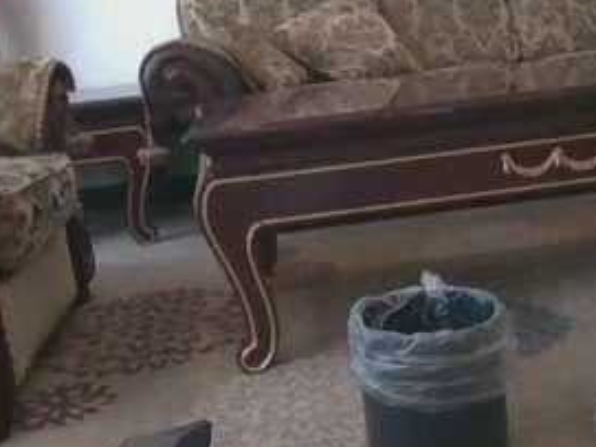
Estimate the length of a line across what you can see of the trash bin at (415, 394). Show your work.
Actual size ≈ 20.2 cm
Opposite edges: (363, 400), (505, 384)
Size in pixels = √((505 - 363)² + (400 - 384)²) = 143 px
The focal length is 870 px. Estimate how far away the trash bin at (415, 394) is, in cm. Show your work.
Depth = focal length × actual size / size in pixels = 870 × 20.2 / 143 = 122.9 cm
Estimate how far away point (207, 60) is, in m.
2.780
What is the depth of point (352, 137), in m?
1.705
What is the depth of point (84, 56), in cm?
356.0
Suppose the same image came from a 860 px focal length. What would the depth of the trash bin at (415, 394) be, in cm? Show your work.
Depth = focal length × actual size / size in pixels = 860 × 20.2 / 143 = 121.5 cm
